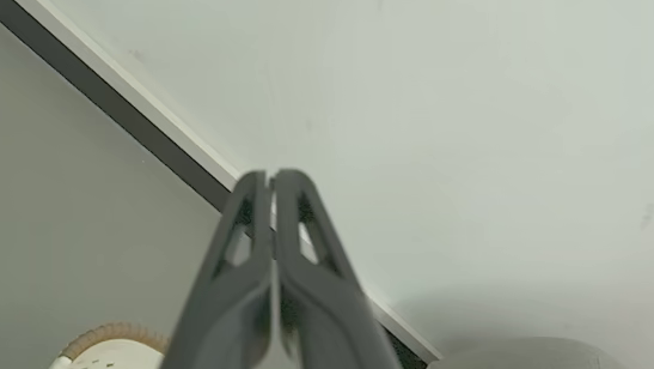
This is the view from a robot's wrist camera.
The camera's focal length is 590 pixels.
[request] Work out how far point column 588, row 320 is from the camera's viewpoint. Tell me briefly.
[reply] The depth of point column 588, row 320 is 0.881 meters.
[request] Is it point column 568, row 173 or point column 558, row 297 that's farther from the camera? Answer in a sentence.
[reply] Of the pair point column 568, row 173 and point column 558, row 297, the one farther out is point column 558, row 297.
[request] How far are point column 377, row 102 and point column 558, row 297 from each other? Answer in a sentence.
[reply] The straight-line distance between point column 377, row 102 and point column 558, row 297 is 0.400 meters.
[request] Looking at this photo, is point column 222, row 183 farther from the camera than point column 514, row 83? (Y/N)
[reply] Y
